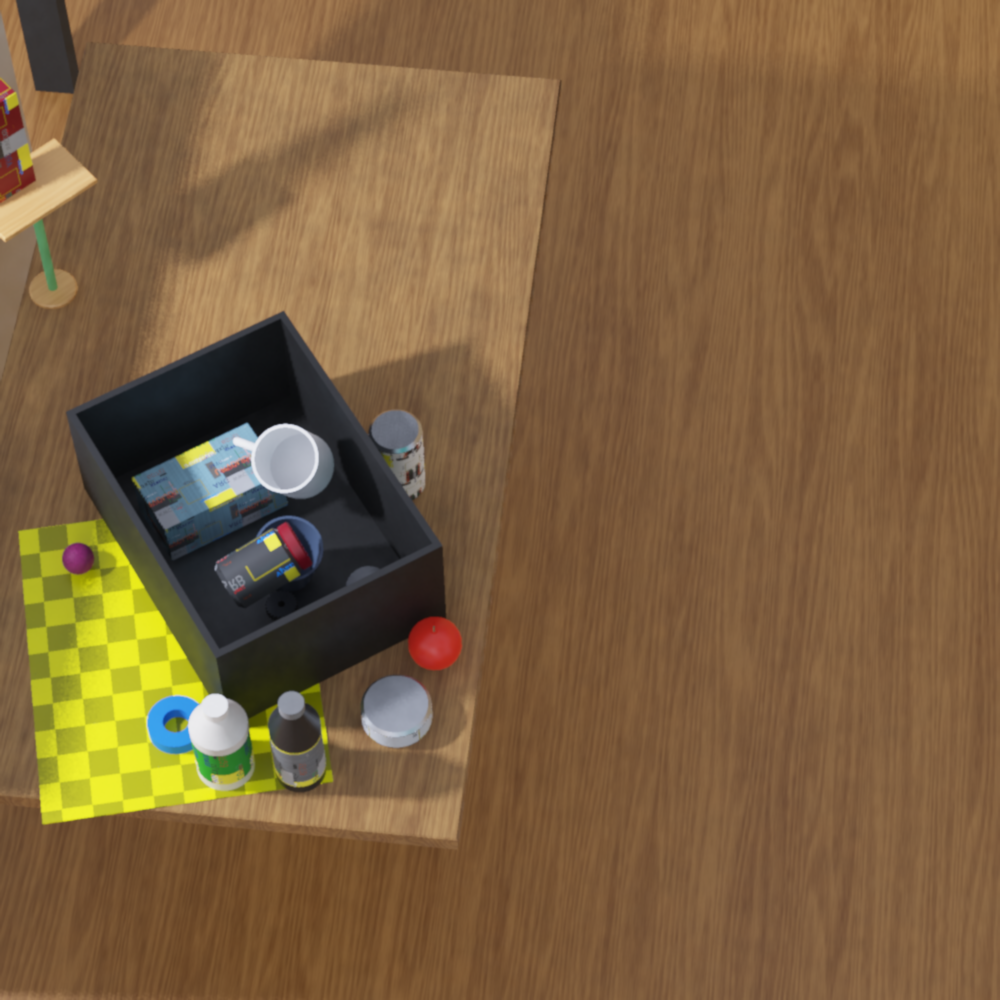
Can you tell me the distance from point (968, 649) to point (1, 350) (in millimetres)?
1473

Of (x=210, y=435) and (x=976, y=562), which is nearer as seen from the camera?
(x=210, y=435)

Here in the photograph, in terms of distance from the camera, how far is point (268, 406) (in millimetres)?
3778

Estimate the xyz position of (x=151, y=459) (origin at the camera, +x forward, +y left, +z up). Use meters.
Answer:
(3.731, 0.442, 0.051)

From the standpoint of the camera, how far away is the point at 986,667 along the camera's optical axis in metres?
4.251

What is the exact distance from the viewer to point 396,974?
13.132ft

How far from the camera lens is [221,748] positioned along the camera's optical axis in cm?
339.7

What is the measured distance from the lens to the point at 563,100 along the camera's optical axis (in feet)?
15.876

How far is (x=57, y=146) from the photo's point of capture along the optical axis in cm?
374.3

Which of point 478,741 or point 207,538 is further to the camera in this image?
point 478,741

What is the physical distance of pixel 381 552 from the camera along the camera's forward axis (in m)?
3.656

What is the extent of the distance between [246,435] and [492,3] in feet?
4.986

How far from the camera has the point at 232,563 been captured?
348.9 cm

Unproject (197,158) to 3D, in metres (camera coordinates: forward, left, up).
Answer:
(4.008, 0.412, 0.466)

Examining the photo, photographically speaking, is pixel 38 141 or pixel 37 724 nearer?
pixel 37 724

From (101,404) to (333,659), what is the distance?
0.424 meters

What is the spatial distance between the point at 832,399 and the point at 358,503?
107.7 centimetres
